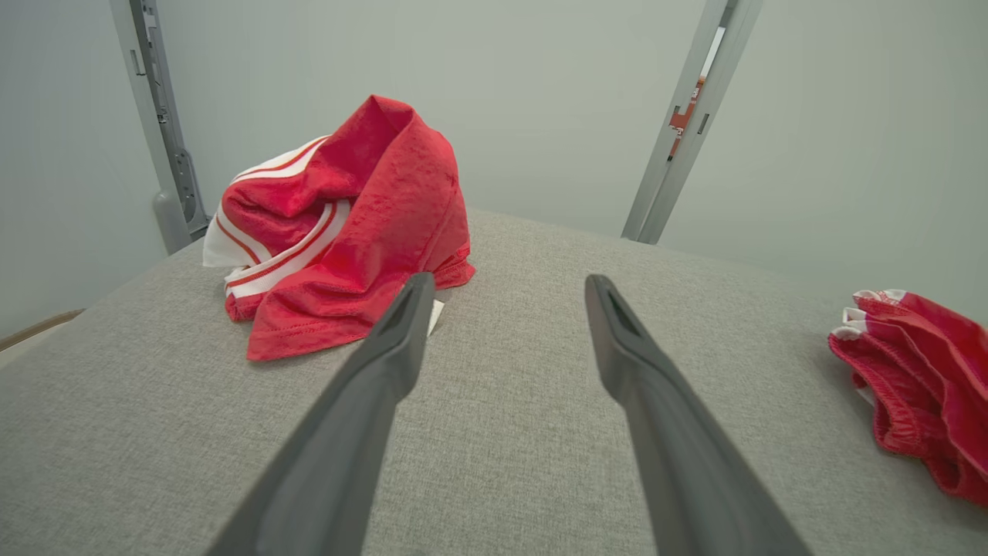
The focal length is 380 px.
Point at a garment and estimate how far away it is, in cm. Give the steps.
Location: (351, 230)
Edge pixels: (225, 292), (456, 169)
Size in the image = sqrt((456 - 225)^2 + (292 - 169)^2) = 262 px
Actual size ≈ 16.8 cm
Distance = focal length * actual size / size in the image = 380 * 16.8 / 262 = 24.4 cm
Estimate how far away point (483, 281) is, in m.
0.326
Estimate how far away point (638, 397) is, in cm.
7.2
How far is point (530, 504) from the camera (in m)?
0.184
